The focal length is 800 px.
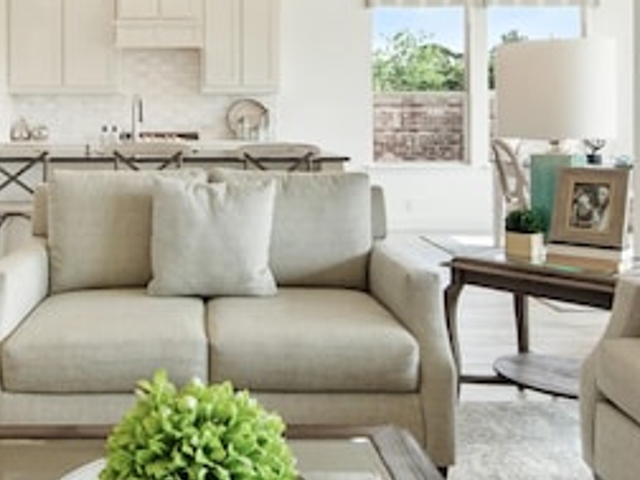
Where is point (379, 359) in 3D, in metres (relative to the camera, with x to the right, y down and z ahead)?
(0.15, 0.32, 2.36)

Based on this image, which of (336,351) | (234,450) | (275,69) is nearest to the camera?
(234,450)

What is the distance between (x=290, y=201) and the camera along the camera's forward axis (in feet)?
9.47

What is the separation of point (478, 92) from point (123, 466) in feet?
22.2

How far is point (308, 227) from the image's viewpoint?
2886 mm

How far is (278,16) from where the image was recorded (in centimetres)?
682

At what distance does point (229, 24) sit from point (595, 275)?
4.78 m

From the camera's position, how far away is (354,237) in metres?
2.92

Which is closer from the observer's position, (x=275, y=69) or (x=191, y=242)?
(x=191, y=242)

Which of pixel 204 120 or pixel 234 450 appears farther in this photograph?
pixel 204 120

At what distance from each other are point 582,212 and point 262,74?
431 cm

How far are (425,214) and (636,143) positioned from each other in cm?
367

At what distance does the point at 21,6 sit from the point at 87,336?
509 centimetres

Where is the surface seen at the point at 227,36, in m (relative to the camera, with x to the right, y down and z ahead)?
(-0.80, -1.76, 6.77)

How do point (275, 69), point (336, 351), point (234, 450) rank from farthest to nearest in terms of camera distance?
point (275, 69), point (336, 351), point (234, 450)

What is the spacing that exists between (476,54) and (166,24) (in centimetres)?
284

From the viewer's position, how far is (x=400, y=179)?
7.49 meters

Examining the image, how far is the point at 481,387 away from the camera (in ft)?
11.4

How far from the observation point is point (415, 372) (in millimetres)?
2390

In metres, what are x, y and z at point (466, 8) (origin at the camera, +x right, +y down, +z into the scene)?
(1.29, -2.11, 7.39)

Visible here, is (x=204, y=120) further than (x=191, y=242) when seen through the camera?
Yes

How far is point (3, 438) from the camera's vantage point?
5.56ft

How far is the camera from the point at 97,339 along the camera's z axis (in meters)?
2.25
